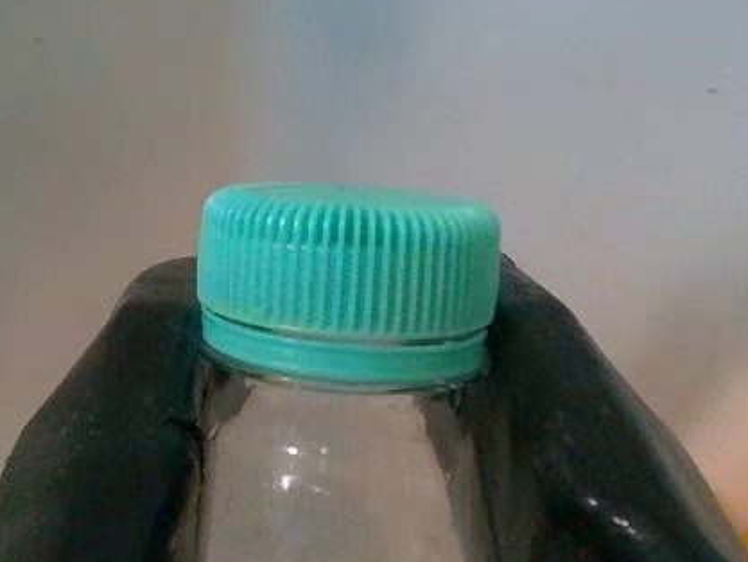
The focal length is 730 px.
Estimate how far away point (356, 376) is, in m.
0.07
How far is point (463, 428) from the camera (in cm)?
7.6
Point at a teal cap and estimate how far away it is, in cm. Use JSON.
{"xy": [350, 284], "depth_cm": 6.5}
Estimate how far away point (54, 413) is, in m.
0.06
